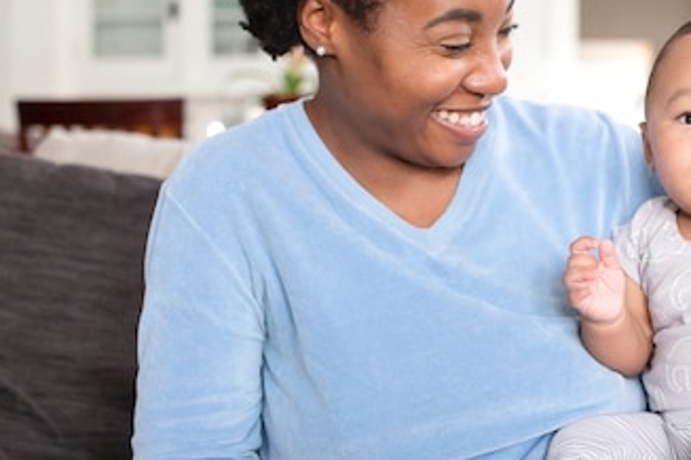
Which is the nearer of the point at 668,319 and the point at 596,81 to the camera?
the point at 668,319

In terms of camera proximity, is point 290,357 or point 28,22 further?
point 28,22

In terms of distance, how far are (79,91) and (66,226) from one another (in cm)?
510

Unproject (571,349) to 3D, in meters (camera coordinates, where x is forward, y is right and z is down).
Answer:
(1.14, 0.20, 0.10)

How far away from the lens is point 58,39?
6.78 meters

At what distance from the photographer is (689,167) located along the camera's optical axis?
1.15m

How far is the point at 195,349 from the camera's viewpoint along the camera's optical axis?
1.13 meters

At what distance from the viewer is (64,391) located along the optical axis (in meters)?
1.81

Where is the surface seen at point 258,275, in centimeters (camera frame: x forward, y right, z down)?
(117, -8, 4)

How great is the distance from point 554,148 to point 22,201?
917 mm

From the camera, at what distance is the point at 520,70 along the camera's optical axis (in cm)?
652

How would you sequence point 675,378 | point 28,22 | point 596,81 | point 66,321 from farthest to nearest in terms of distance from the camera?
point 596,81, point 28,22, point 66,321, point 675,378

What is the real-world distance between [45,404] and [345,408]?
797mm

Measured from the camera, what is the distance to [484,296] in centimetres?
116

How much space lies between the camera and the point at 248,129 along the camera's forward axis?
1.25 m

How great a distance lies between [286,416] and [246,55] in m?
5.69

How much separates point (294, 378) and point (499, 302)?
193mm

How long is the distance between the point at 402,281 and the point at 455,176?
0.13 m

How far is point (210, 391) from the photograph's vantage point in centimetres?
113

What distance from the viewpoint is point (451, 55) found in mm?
1146

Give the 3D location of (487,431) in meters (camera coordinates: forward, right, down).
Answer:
(1.11, 0.12, 0.17)

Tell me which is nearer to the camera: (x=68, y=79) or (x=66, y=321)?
(x=66, y=321)

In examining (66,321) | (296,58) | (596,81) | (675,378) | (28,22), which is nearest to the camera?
(675,378)
